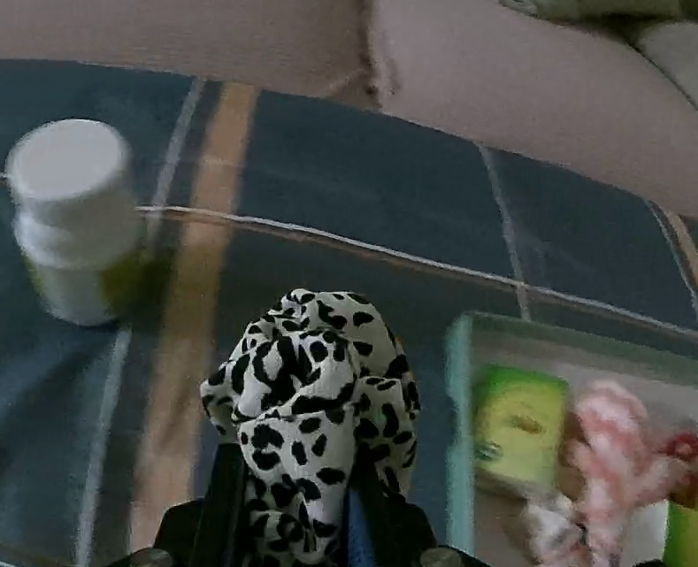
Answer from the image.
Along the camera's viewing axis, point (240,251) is 304 millimeters out.
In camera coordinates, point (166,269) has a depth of 287 millimeters.
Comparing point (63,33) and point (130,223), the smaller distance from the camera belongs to point (130,223).
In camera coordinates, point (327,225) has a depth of 331 millimeters.
